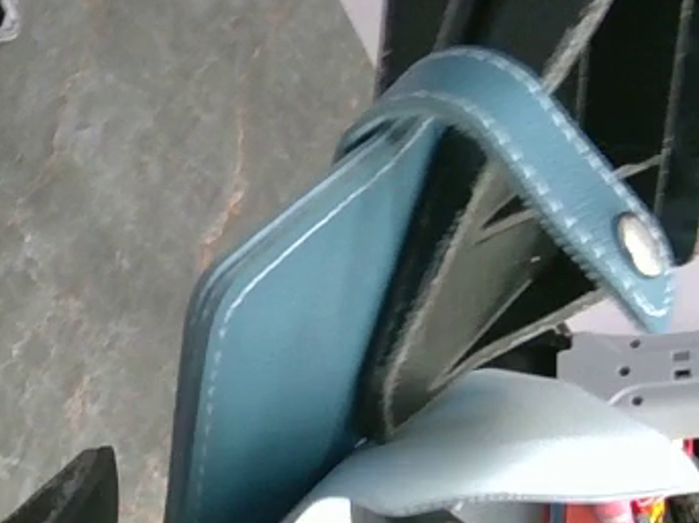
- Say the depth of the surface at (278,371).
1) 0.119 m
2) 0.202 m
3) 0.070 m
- 1) 0.119 m
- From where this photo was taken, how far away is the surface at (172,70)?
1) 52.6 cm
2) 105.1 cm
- 1) 52.6 cm
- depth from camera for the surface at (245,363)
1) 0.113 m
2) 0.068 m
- 1) 0.113 m
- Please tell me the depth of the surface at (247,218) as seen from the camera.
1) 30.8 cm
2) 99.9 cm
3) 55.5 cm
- 3) 55.5 cm
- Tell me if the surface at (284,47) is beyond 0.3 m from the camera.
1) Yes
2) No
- 1) Yes
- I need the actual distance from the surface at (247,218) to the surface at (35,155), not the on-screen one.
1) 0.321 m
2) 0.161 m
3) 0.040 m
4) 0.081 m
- 2) 0.161 m
